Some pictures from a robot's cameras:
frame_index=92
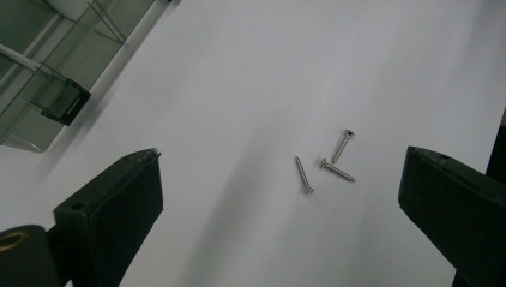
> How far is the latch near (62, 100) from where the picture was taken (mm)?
About 158 mm from the camera.
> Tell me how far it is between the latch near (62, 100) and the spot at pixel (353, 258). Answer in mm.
Approximately 201 mm.
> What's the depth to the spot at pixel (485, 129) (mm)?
Estimated at 174 mm.
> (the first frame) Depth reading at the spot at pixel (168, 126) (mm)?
Looks like 178 mm.
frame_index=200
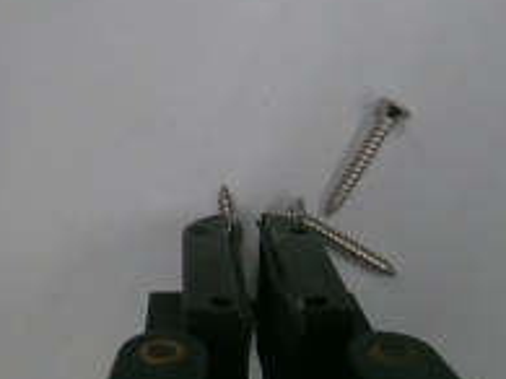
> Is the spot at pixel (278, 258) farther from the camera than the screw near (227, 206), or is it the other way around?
The screw near (227, 206), it's more distant.
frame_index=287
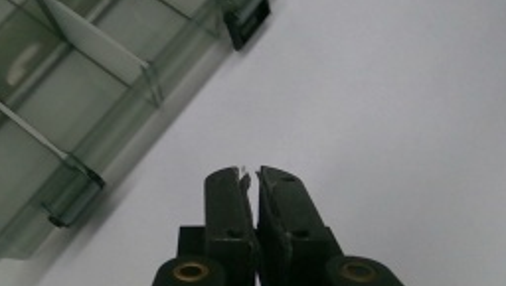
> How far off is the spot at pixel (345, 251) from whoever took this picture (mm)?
Looks like 194 mm.
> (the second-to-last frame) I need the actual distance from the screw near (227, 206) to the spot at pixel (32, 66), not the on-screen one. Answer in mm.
Around 48 mm, point to point.
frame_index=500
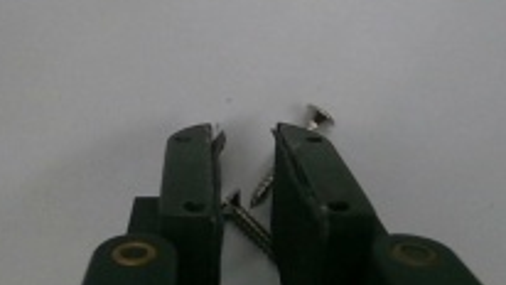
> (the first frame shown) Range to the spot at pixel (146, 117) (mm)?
The depth is 181 mm.
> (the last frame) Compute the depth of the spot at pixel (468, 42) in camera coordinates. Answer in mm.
Maybe 127 mm.
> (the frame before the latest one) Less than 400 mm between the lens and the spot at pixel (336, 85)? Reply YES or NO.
YES
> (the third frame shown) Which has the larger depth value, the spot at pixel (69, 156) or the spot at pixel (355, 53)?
It's the spot at pixel (355, 53).
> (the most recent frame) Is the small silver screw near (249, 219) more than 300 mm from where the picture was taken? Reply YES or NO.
NO
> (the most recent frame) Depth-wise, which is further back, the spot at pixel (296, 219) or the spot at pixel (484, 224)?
The spot at pixel (484, 224) sits farther back.
